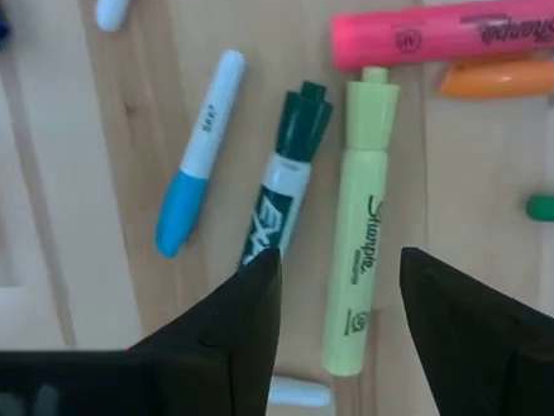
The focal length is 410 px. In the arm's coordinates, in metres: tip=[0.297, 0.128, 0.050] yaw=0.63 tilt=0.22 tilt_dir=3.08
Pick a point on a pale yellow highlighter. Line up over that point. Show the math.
Pale yellow highlighter: at (359, 234)
Where the gripper would land: (350, 214)
Error right in the picture: about 0.004 m
Error up in the picture: about -0.007 m
Picture right, in the arm's axes = (cos(yaw), sin(yaw)) = (cos(0.63), sin(0.63)) = (0.808, 0.589)
Picture up, in the arm's axes = (-sin(yaw), cos(yaw)) = (-0.589, 0.808)
Move = error right * picture right + error up * picture up = 0.004 * (0.808, 0.589) + (-0.007) * (-0.589, 0.808) = (0.007, -0.003) m
New position = tip + move = (0.297, 0.128) + (0.007, -0.003) = (0.304, 0.125) m
Length of the move = sqrt(0.007^2 + (-0.003)^2) = 0.008 m
Lined up before moving (within 0.02 m)? 0.008 < 0.02, so yes
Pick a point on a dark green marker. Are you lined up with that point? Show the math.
Dark green marker: at (283, 189)
Where the gripper would land: (350, 214)
Error right in the picture: about -0.024 m
Error up in the picture: about 0.009 m
Picture right, in the arm's axes = (cos(yaw), sin(yaw)) = (cos(0.63), sin(0.63)) = (0.808, 0.589)
Picture up, in the arm's axes = (-sin(yaw), cos(yaw)) = (-0.589, 0.808)
Move = error right * picture right + error up * picture up = -0.024 * (0.808, 0.589) + 0.009 * (-0.589, 0.808) = (-0.025, -0.007) m
New position = tip + move = (0.297, 0.128) + (-0.025, -0.007) = (0.272, 0.121) m
Length of the move = sqrt((-0.025)^2 + (-0.007)^2) = 0.026 m
Lined up (within 0.02 m)? 0.026 >= 0.02, so no
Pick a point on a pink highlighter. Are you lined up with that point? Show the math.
Pink highlighter: at (490, 30)
Where the gripper would land: (350, 214)
Error right in the picture: about 0.044 m
Error up in the picture: about 0.063 m
Picture right, in the arm's axes = (cos(yaw), sin(yaw)) = (cos(0.63), sin(0.63)) = (0.808, 0.589)
Picture up, in the arm's axes = (-sin(yaw), cos(yaw)) = (-0.589, 0.808)
Move = error right * picture right + error up * picture up = 0.044 * (0.808, 0.589) + 0.063 * (-0.589, 0.808) = (-0.002, 0.077) m
New position = tip + move = (0.297, 0.128) + (-0.002, 0.077) = (0.295, 0.205) m
Length of the move = sqrt((-0.002)^2 + 0.077^2) = 0.077 m
Lined up (within 0.02 m)? 0.077 >= 0.02, so no
